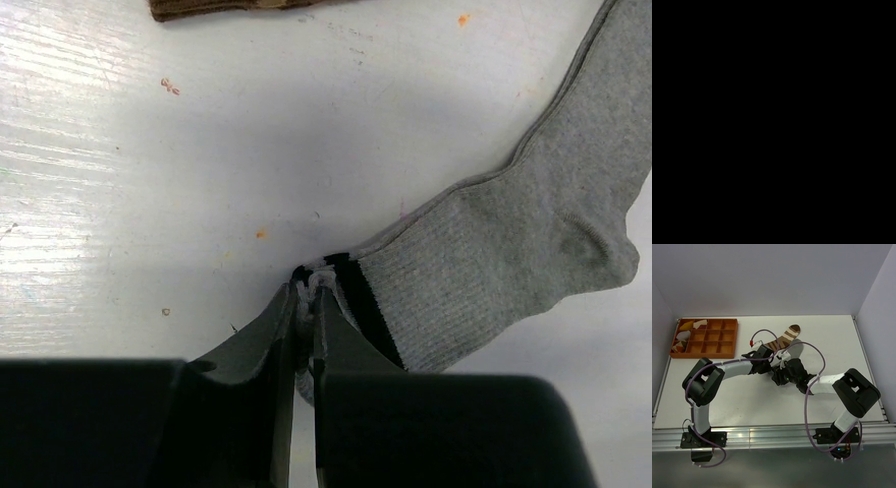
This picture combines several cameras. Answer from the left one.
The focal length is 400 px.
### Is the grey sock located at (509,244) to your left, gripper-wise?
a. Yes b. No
b

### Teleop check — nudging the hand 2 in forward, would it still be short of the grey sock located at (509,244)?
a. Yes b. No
b

